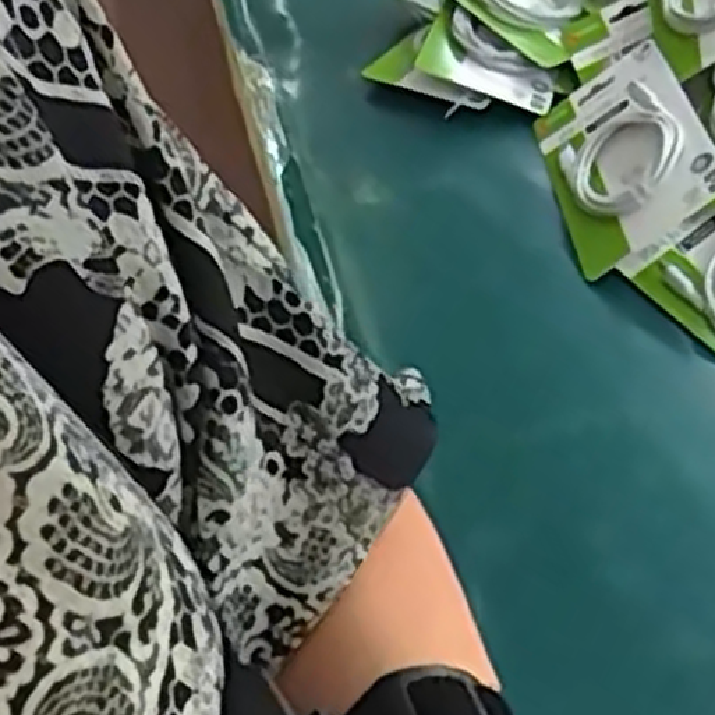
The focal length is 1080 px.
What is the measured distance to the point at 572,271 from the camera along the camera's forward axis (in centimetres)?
63.6

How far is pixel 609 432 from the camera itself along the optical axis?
53.3 cm

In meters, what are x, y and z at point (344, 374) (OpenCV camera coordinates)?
(-0.004, 0.005, 0.334)

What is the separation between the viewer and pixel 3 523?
0.220m

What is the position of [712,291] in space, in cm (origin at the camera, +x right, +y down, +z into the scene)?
(19.8, -3.7, 58.8)

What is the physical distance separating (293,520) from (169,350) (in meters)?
0.079

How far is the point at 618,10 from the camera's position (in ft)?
2.525

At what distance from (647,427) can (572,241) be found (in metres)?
0.158

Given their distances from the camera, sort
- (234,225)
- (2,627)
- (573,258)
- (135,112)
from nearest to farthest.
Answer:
(2,627)
(135,112)
(234,225)
(573,258)

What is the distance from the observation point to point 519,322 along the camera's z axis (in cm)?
60.7

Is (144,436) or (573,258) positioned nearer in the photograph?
(144,436)

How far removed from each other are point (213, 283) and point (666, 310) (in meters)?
0.380

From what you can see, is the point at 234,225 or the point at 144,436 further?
the point at 234,225

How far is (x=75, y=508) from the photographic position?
0.227 metres

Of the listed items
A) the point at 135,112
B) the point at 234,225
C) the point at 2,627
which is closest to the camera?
the point at 2,627

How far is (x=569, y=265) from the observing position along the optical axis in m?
0.638

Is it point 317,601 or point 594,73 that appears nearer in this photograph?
point 317,601

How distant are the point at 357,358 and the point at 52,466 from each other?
0.130 m

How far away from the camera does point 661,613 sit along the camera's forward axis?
46.6 cm

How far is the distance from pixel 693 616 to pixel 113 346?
0.308m

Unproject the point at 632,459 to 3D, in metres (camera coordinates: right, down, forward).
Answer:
(0.134, 0.050, 0.521)

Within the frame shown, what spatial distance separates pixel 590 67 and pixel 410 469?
0.500 meters

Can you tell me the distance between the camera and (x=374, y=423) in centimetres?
34.0
